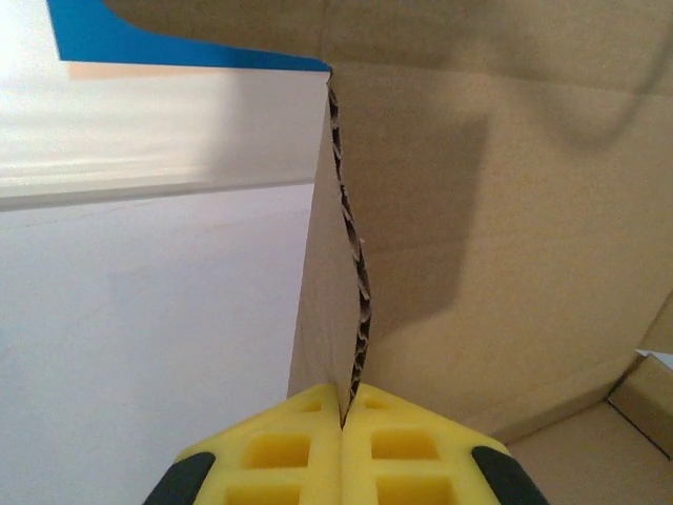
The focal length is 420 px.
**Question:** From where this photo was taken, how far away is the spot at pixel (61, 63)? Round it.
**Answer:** 0.37 m.

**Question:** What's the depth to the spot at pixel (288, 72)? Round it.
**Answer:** 0.47 m.

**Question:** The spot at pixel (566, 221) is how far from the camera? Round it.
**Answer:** 0.16 m.

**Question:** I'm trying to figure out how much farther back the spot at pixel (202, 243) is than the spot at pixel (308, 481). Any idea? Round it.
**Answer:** 0.34 m.

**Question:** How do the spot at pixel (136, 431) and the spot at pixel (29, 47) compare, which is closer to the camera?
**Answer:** The spot at pixel (136, 431).

